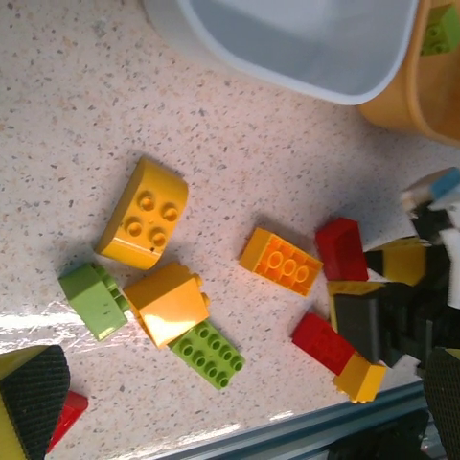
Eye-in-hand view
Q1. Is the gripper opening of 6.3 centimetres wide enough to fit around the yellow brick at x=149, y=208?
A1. Yes

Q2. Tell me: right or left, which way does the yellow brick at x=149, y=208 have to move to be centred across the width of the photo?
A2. Right

